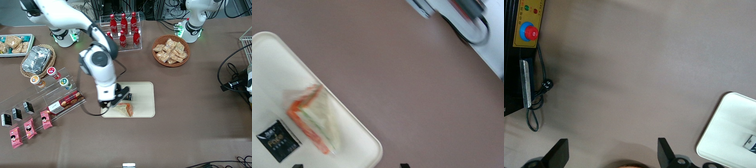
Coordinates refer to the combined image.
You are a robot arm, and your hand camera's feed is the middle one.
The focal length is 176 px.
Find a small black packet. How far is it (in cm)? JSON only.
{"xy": [278, 140], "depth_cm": 34.9}
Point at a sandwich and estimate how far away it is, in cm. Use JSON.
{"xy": [313, 117], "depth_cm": 29.8}
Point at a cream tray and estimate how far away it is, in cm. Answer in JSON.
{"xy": [254, 79], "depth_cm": 37.3}
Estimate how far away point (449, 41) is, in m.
0.432
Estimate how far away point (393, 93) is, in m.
0.413
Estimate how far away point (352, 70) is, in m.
0.402
